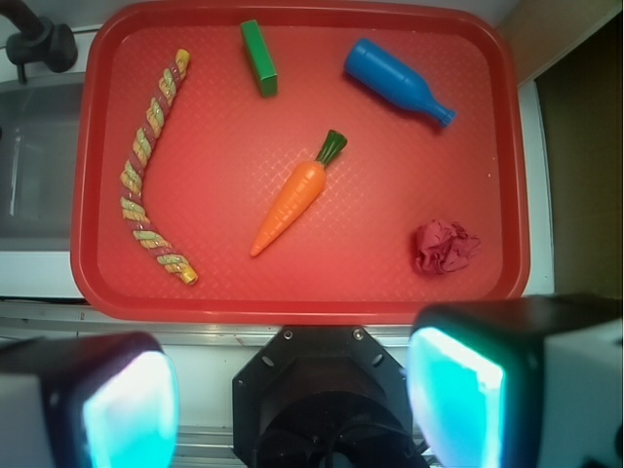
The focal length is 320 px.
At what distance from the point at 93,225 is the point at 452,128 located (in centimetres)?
34.7

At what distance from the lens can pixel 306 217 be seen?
11.47 inches

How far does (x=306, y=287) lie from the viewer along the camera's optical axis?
0.287 meters

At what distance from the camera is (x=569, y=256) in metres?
0.284

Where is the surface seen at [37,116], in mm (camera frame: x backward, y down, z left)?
(-299, -123, 260)

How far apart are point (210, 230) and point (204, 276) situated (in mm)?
41

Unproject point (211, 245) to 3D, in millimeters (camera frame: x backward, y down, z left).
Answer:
(-286, 6, 76)

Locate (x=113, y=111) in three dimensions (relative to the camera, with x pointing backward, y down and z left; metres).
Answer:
(-0.292, -0.119, 0.172)

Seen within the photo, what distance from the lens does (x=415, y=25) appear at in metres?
0.306

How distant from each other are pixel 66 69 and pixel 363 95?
296mm

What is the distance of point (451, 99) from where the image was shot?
1.000ft

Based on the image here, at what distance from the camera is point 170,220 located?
0.287 meters

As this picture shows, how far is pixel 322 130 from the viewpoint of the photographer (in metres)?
0.297

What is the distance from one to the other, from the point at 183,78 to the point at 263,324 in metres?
0.238

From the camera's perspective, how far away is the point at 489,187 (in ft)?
0.986

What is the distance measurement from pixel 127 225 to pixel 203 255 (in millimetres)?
74

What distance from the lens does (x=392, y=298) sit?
0.949 feet

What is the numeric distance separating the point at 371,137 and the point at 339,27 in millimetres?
116
